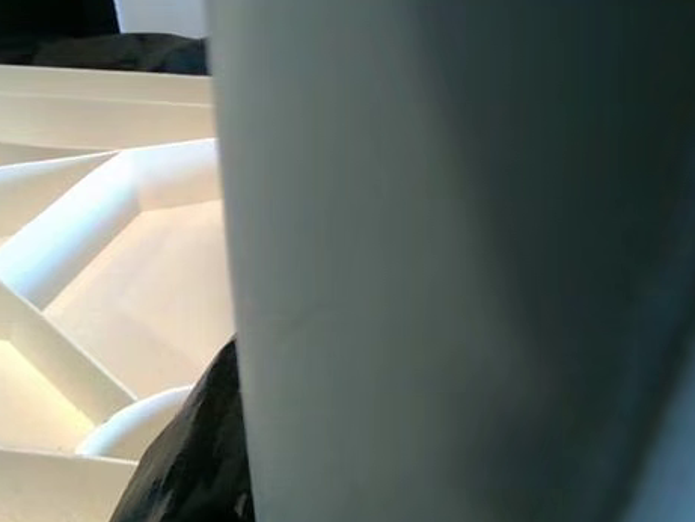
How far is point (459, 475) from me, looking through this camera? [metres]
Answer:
About 0.055 metres.
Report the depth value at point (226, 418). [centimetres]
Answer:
About 6.8 centimetres.
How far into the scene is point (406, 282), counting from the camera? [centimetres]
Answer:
About 5.3 centimetres.
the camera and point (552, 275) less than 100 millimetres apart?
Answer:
Yes.
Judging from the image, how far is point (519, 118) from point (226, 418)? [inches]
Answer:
About 1.8 inches.
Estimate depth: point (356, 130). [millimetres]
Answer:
About 51 millimetres.
